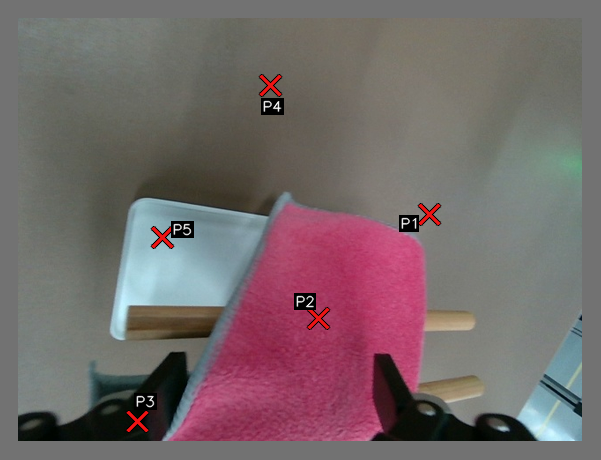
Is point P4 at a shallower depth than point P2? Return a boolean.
False
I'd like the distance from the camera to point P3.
0.100 m.
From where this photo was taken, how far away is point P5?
0.234 m.
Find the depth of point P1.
0.349 m.
